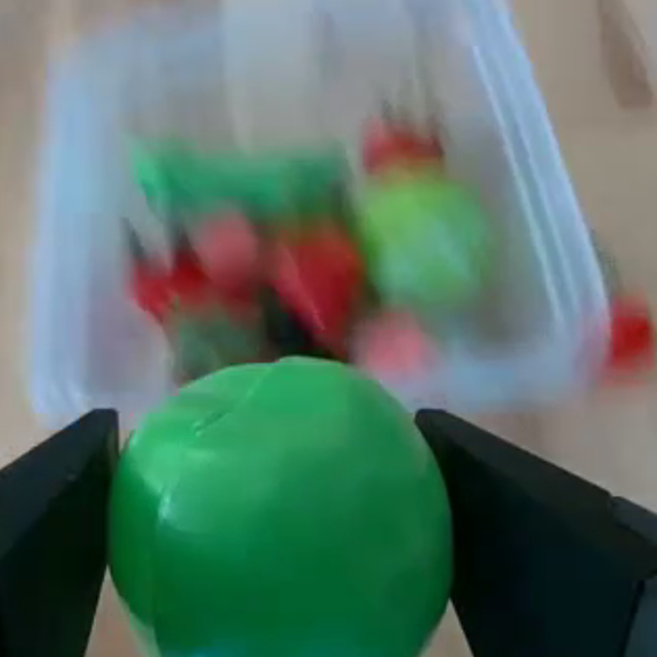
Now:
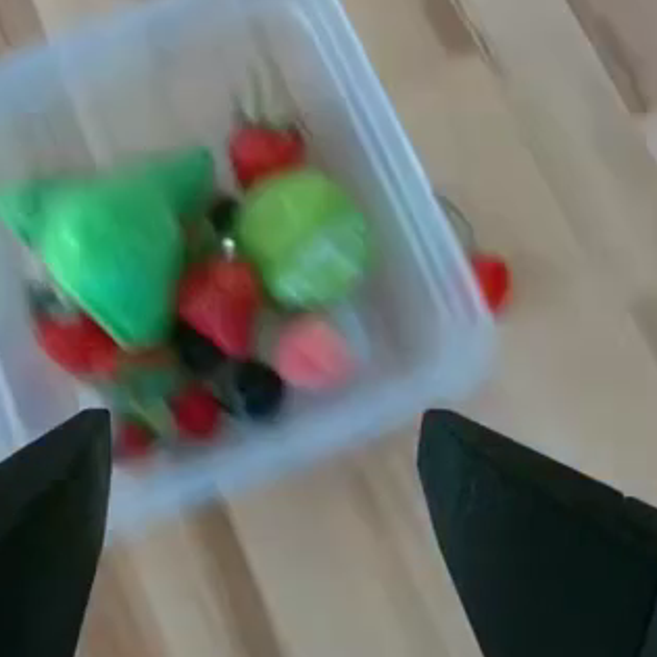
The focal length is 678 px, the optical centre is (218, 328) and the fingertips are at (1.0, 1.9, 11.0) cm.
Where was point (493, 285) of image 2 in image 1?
[633, 338]
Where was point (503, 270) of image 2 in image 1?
[648, 326]
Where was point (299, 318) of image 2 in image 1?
[397, 318]
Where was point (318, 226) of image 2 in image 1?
[438, 223]
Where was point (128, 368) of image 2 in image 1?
[201, 310]
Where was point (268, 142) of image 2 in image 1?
[401, 132]
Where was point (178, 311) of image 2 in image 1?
[269, 274]
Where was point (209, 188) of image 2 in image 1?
[339, 184]
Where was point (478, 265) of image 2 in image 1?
[620, 313]
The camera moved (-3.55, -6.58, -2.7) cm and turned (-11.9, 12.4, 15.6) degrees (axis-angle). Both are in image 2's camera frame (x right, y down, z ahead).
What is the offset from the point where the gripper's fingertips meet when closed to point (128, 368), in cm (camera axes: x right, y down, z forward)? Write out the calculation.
Match in image 1: (201, 310)
Lens distortion: small
Corrected for the turn = (201, 310) rotated by (11.9, -12.4, -15.6) degrees = (25, 191)
Disparity in y = 191 − 368 = -177 px
Pixels from centre = 191 − 328 = -137 px
Depth = (focal length × move down − pixels from centre × move ahead) ÷ disparity = (678 × (-6.58) − (-137) × (-2.7)) ÷ (-177) = (-4461.24 − 369.9) ÷ (-177) = -4831.14 ÷ (-177) = 27.3 cm
Right of the camera = (x − centre x) × depth ÷ focal length = (128 − 218) × 27.3 ÷ 678 = -3.6 cm
Down from the camera = (y − centre y) × depth ÷ focal length = (368 − 328) × 27.3 ÷ 678 = 1.6 cm
Offset = (right, down, depth) − fingertips = (-3.6, 1.6, 27.3) − (1.0, 1.9, 11.0) = (-4.6, -0.3, 16.3) cm
Between the fingers? no
